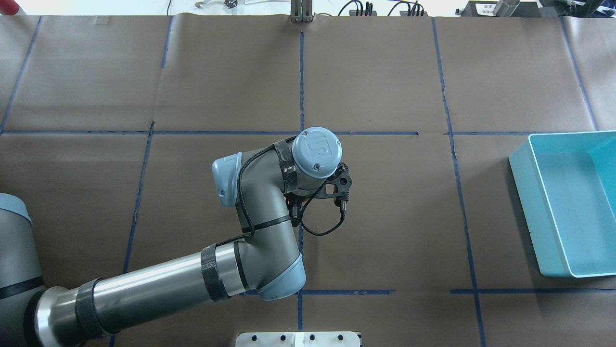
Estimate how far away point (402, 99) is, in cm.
93.7
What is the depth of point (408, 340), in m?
0.72
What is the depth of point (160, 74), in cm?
96.2
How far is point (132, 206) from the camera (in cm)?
82.3
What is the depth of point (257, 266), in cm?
47.7
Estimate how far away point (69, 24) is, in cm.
102.7
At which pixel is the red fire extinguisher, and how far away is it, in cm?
(7, 7), 114.1 cm
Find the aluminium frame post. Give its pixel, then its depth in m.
(301, 11), 0.992 m
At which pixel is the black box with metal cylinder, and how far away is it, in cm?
(485, 8), 109.7 cm
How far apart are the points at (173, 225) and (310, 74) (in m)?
0.55
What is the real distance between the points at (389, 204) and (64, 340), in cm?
66.2
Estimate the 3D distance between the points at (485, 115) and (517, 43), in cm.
28.6
